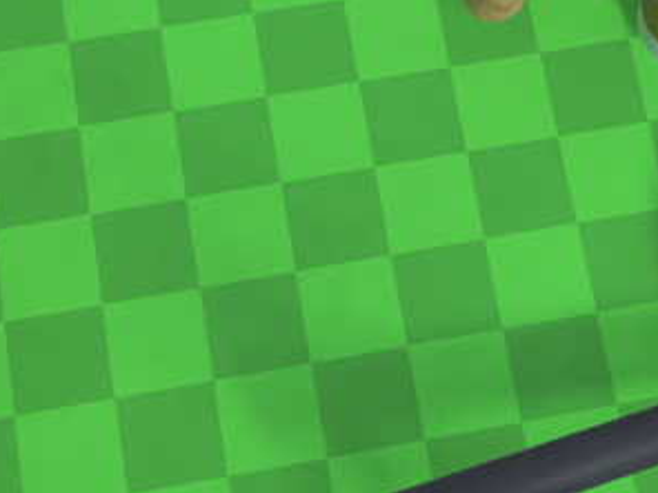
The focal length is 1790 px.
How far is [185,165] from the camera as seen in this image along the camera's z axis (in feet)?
2.50

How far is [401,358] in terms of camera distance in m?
0.73

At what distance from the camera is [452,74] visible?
769 millimetres

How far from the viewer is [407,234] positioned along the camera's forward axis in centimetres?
74.7

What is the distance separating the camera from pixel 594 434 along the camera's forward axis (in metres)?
0.66
